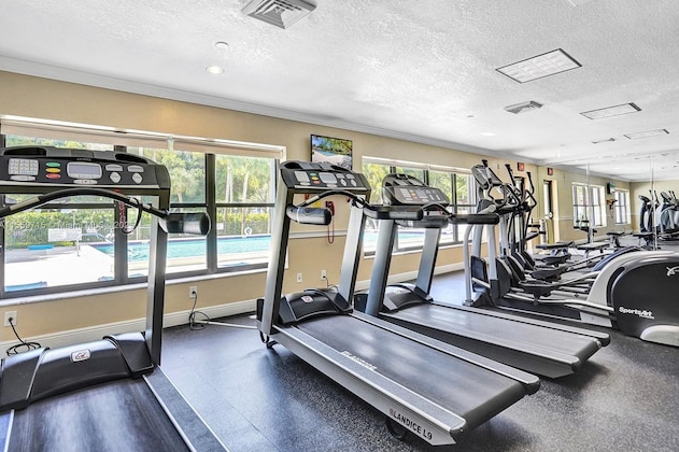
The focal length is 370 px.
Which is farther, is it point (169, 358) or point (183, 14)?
point (169, 358)

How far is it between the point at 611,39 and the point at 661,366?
8.19ft

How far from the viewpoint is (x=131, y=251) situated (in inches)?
151

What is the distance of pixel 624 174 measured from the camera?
6243 mm

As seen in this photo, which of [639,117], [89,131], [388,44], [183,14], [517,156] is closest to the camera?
[183,14]

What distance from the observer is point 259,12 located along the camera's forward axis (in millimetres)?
2368

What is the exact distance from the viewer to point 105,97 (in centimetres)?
349

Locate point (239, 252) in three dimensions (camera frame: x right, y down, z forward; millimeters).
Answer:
(-1246, 329, 4584)

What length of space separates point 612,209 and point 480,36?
582 cm

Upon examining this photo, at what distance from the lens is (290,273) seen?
15.6 feet

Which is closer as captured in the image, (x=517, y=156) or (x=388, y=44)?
(x=388, y=44)

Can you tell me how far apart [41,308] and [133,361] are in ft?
4.97

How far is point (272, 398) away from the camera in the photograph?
2.37m

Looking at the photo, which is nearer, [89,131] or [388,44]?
[388,44]

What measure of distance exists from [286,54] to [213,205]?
2023 millimetres

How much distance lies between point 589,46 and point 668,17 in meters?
0.50

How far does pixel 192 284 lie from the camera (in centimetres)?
404

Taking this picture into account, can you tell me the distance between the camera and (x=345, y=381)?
7.26 feet

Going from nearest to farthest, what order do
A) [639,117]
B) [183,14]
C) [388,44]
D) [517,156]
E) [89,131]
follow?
[183,14] < [388,44] < [89,131] < [639,117] < [517,156]

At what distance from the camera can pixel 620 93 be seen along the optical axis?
4.08 meters

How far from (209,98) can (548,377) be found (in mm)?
4065

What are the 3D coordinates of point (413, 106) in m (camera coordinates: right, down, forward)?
(0.91, -1.47, 4.51)

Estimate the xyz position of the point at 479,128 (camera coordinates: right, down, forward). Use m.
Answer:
(2.20, -1.53, 5.76)
